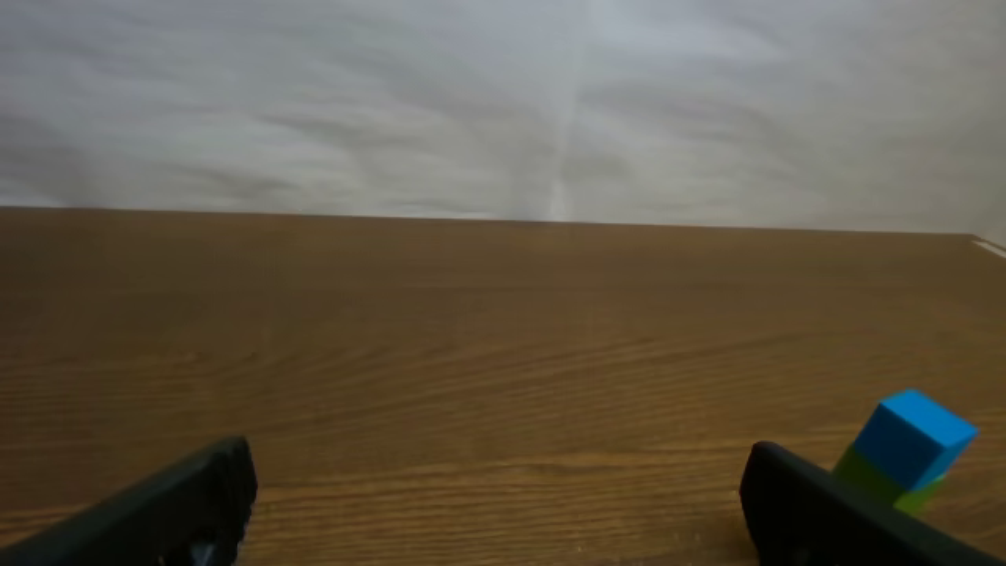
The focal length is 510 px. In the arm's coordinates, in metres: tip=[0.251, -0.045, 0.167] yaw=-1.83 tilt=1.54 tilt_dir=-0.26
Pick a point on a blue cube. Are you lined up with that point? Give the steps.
Blue cube: at (915, 437)
Where the gripper would land, going straight down: below the picture
Error right in the picture ≈ 0.197 m
Error up in the picture ≈ 0.104 m
Picture right, in the arm's axes = (cos(yaw), sin(yaw)) = (cos(-1.83), sin(-1.83)) = (-0.256, -0.967)
Picture up, in the arm's axes = (-sin(yaw), cos(yaw)) = (0.967, -0.256)
Move = error right * picture right + error up * picture up = 0.197 * (-0.256, -0.967) + 0.104 * (0.967, -0.256) = (0.050, -0.217) m
New position = tip + move = (0.251, -0.045) + (0.050, -0.217) = (0.301, -0.262) m
Length of the move = sqrt(0.050^2 + (-0.217)^2) = 0.223 m
Lined up (within 0.02 m)? 0.223 >= 0.02, so no
